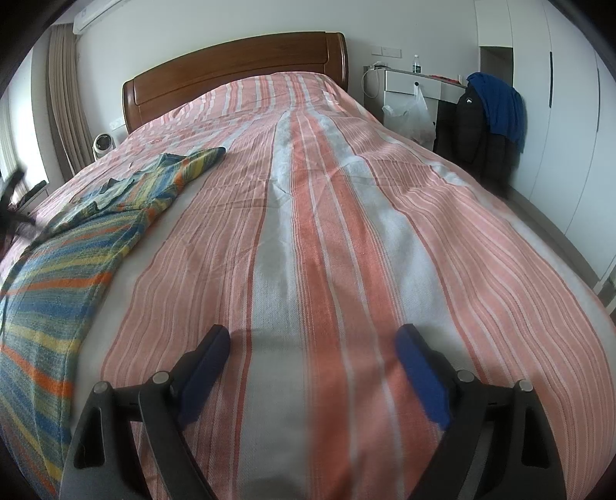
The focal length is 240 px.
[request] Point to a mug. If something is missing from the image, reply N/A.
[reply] N/A
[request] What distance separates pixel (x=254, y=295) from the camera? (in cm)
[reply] 11.7 centimetres
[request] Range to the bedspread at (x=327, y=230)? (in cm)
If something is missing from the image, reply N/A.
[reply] 15.1 centimetres
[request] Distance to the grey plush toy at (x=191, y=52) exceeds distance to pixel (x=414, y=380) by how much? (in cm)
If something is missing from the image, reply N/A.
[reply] N/A
